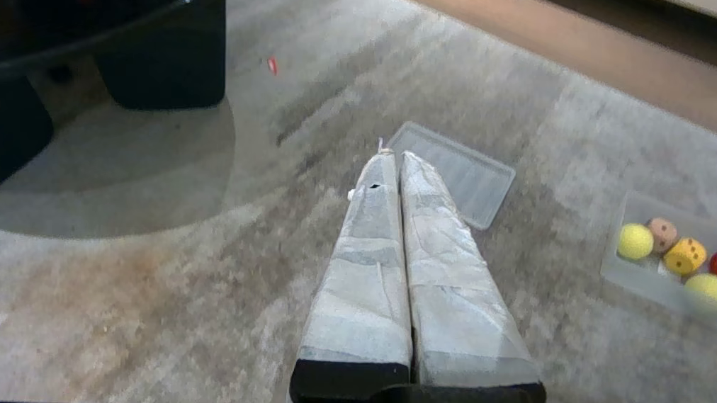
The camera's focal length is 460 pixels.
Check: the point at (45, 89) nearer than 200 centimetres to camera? yes
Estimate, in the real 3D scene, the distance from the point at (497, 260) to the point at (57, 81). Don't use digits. one hundred four centimetres
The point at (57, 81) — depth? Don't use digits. one hundred four centimetres
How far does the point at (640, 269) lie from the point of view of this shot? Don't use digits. eighty centimetres
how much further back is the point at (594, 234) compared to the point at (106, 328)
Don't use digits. eighteen centimetres
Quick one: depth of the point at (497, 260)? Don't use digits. eighty-four centimetres
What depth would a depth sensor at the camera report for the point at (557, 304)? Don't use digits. eighty centimetres
